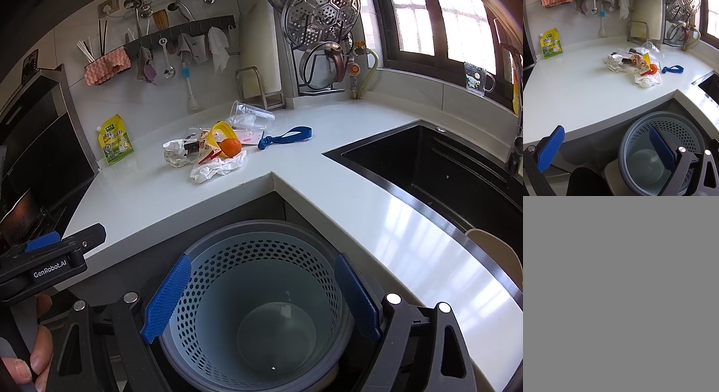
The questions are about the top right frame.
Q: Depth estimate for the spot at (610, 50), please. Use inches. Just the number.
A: 21.0
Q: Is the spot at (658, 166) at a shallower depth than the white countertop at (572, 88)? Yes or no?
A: No
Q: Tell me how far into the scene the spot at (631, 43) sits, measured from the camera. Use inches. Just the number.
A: 26.6
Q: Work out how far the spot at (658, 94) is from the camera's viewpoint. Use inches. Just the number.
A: 10.9
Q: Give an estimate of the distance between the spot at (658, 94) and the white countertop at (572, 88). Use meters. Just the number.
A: 0.242
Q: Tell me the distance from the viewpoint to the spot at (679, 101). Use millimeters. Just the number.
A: 304
